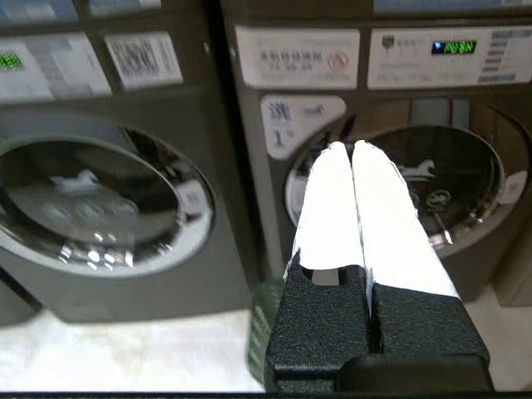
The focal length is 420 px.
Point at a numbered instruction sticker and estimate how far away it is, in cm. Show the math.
Pixel: (293, 57)
Edges: (238, 56), (357, 59)
Span in pixels = √((357 - 238)² + (59 - 56)²) = 119 px
Physical span ≈ 19.2 cm
Distance from the camera = focal length · physical span / span in pixels = 420 · 19.2 / 119 = 67.8 cm
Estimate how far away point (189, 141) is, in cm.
82.3
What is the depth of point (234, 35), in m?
0.66
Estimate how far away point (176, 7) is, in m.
0.63
